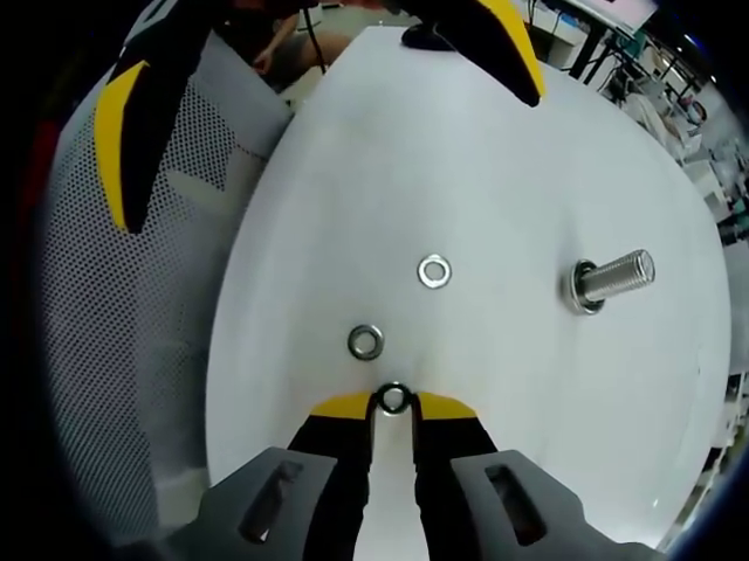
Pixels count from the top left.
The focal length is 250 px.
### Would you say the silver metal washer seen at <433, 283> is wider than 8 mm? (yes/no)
Yes.

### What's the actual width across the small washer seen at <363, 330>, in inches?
0.7 in.

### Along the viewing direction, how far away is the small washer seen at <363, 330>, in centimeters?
13.1 cm.

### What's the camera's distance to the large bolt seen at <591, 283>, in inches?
4.3 in.

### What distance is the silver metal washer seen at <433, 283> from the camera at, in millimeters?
137 mm.

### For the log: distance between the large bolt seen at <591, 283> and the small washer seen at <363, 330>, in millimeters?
138 mm.

